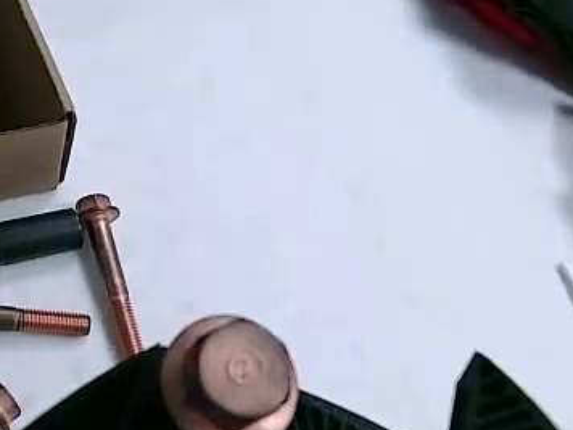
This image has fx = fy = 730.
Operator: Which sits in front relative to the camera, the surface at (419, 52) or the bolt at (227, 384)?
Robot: bolt at (227, 384)
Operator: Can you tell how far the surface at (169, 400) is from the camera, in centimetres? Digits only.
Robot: 11.4
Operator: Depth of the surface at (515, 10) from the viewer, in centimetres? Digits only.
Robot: 44.8
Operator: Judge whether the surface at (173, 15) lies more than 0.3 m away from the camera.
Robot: yes
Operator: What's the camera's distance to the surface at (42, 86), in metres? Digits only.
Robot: 0.300
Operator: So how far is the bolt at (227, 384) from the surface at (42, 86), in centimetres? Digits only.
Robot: 22.4
